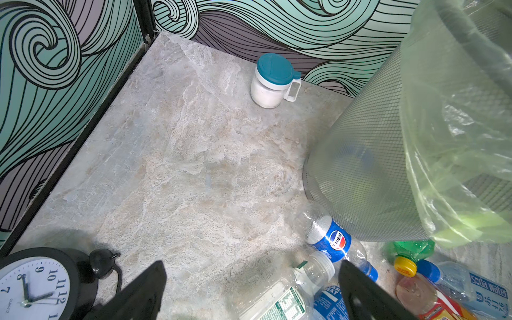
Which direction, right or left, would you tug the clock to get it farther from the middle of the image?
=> left
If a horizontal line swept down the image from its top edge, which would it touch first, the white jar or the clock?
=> the white jar
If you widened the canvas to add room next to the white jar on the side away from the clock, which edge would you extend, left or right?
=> right
